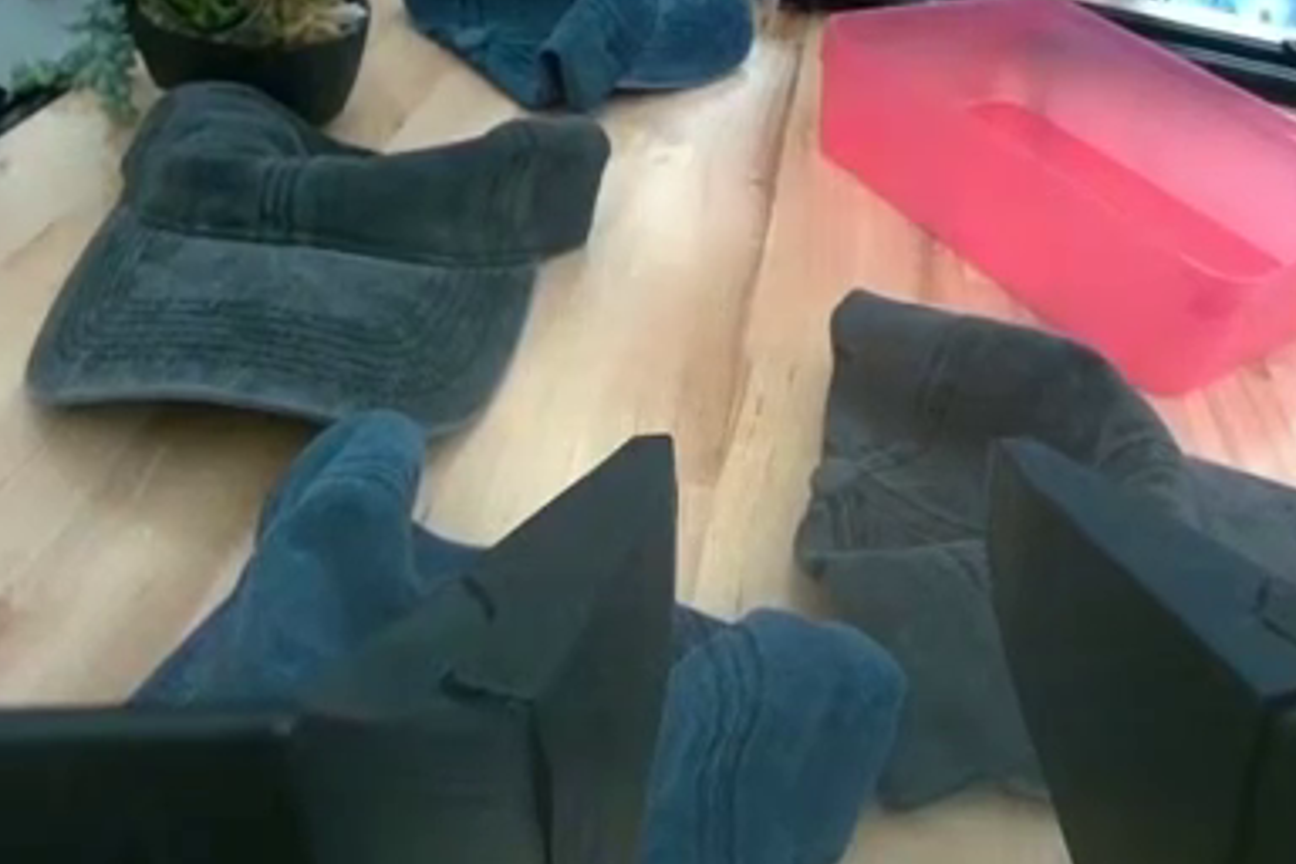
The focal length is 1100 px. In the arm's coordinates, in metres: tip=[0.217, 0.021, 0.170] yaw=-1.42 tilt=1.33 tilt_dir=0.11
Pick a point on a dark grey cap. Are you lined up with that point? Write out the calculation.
Dark grey cap: at (302, 275)
Spot straight below the gripper: below the picture
Gap right in the picture ≈ -0.136 m
Gap up in the picture ≈ 0.224 m
Picture right, in the arm's axes = (cos(yaw), sin(yaw)) = (cos(-1.42), sin(-1.42)) = (0.150, -0.989)
Picture up, in the arm's axes = (-sin(yaw), cos(yaw)) = (0.989, 0.150)
Move = gap right × picture right + gap up × picture up = -0.136 × (0.150, -0.989) + 0.224 × (0.989, 0.150) = (0.201, 0.168) m
Goal = tip + move = (0.217, 0.021) + (0.201, 0.168) = (0.418, 0.189) m
Length of the move = √(0.201² + 0.168²) = 0.262 m
Lined up (within 0.02 m)? 0.262 ≥ 0.02, so no
